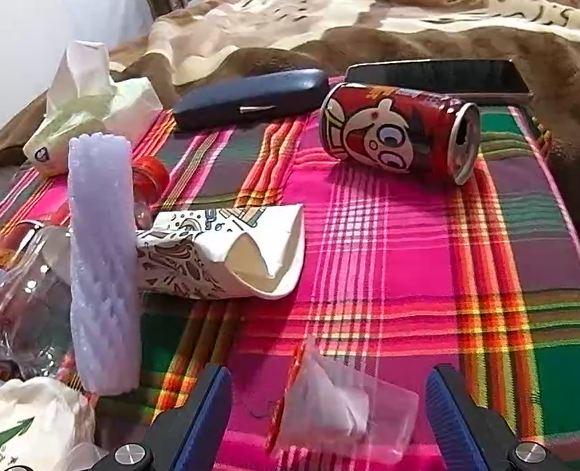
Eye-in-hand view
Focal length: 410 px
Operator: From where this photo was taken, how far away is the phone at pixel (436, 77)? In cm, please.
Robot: 31.9 cm
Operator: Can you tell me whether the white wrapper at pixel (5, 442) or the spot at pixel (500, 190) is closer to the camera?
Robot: the white wrapper at pixel (5, 442)
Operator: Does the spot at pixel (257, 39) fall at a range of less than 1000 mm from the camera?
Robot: yes
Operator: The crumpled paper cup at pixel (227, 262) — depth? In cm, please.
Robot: 15.2 cm
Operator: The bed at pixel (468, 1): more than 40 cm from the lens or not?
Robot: yes
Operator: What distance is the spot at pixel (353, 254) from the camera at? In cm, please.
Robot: 20.2 cm
